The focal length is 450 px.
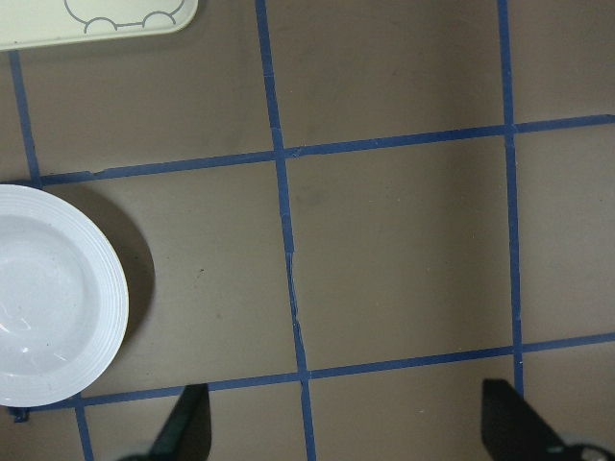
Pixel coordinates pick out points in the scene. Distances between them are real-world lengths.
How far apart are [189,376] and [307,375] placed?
4.98 inches

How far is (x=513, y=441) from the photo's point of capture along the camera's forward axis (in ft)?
0.403

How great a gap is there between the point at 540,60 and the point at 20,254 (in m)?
0.563

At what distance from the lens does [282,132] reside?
0.451 metres

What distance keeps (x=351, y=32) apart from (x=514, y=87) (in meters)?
0.175

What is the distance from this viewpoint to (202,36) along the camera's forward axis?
17.14 inches

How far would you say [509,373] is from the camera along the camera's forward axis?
0.496 metres

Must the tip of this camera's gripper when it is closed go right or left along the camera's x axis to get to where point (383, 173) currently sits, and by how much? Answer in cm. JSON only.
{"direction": "right", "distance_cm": 6.5}

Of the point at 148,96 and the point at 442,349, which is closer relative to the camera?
the point at 148,96

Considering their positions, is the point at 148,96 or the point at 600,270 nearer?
the point at 148,96

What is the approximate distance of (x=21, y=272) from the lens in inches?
17.97

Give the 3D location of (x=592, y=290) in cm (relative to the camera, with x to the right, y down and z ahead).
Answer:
(30.9, 6.6, 48.7)

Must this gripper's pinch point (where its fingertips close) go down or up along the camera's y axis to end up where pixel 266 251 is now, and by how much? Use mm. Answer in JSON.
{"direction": "up", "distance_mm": 36}

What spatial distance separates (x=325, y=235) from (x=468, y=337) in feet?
0.637

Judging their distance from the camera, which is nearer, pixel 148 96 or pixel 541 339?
pixel 148 96

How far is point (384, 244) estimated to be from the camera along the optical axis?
47.1 cm

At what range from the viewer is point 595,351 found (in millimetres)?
496

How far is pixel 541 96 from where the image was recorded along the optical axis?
0.456m

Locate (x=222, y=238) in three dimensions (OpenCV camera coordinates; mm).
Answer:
(-90, 8, 463)

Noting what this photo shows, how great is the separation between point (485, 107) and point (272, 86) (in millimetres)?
217

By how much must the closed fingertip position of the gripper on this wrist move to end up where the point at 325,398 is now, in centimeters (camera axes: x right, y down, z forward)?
(0.6, 12.7, 33.2)

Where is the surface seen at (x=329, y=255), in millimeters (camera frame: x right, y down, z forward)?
(21, 27, 470)

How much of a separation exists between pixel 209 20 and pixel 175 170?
149 mm

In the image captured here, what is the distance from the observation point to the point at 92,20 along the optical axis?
425 millimetres

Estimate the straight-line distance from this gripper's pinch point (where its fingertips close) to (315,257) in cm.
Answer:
31.1
